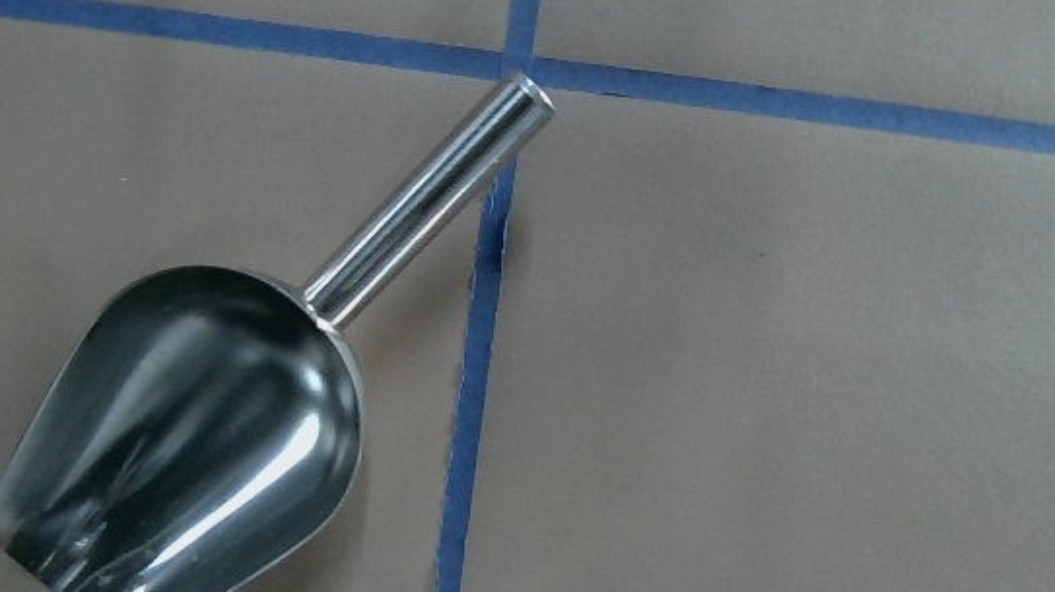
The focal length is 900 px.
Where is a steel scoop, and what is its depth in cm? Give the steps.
Pixel: (191, 441)
Opposite edges: (48, 589), (534, 81)
Size in pixels = sqrt((534 - 48)**2 + (589 - 81)**2) = 703 px
Actual size ~ 23.7 cm
Distance = focal length * actual size / size in pixels = 900 * 23.7 / 703 = 30.3 cm
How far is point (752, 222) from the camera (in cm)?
32.1
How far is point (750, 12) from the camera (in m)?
0.317
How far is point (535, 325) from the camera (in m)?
0.323
